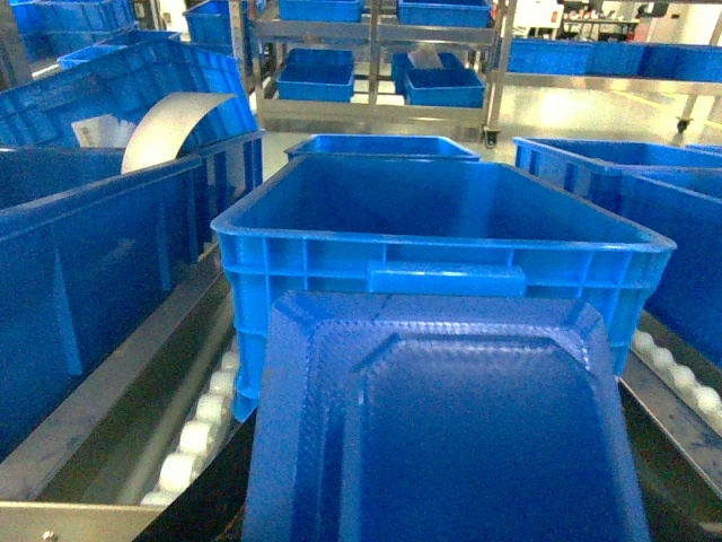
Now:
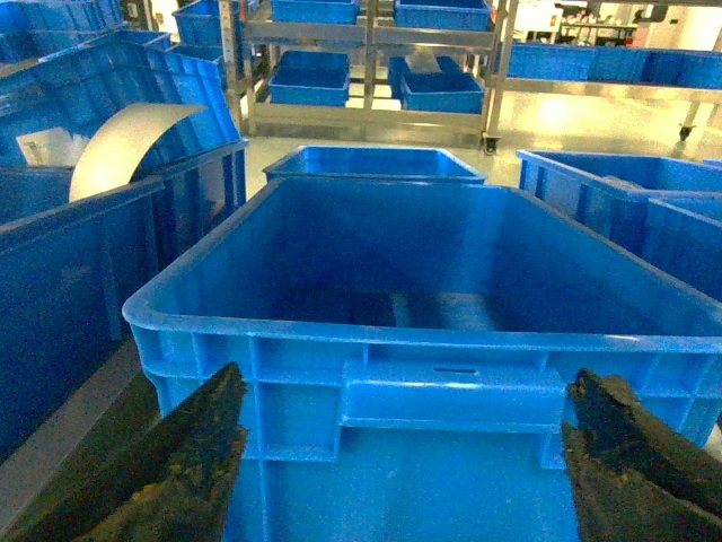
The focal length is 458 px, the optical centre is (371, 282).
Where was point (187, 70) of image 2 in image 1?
[214, 65]
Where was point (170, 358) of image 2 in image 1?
[243, 259]
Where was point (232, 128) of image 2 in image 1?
[251, 118]
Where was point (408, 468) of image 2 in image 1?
hidden
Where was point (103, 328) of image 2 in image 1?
[157, 278]
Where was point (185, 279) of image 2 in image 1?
[245, 214]
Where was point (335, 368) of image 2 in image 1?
[362, 267]
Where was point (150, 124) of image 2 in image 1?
[192, 108]
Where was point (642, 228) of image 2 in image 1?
[618, 198]
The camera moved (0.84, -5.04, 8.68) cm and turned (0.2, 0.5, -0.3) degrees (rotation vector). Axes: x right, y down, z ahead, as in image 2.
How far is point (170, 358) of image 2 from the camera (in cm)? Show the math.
In image 1: (243, 259)
Lens distortion: small
Without the rotation = (243, 259) rotated by (-0.2, -0.5, 0.3) degrees = (239, 260)
Disparity in y = 260 - 358 = -98 px
Pixels from centre = 260 - 282 = -22 px
Depth = (focal length * move down - pixels from centre * move ahead) / disparity = (458 * (-5.04) - (-22) * 8.68) / (-98) = (-2308.32 - (-190.96)) / (-98) = -2117.36 / (-98) = 21.6 cm
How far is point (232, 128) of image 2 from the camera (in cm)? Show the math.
In image 1: (251, 118)
Lens distortion: small
Without the rotation = (251, 118) rotated by (-0.2, -0.5, 0.3) degrees = (248, 119)
Disparity in x = 248 - 232 = 16 px
Pixels from centre = 248 - 371 = -123 px
Depth = (focal length * move right - pixels from centre * move ahead) / disparity = (458 * 0.84 - (-123) * 8.68) / 16 = (384.72 - (-1067.64)) / 16 = 1452.36 / 16 = 90.8 cm
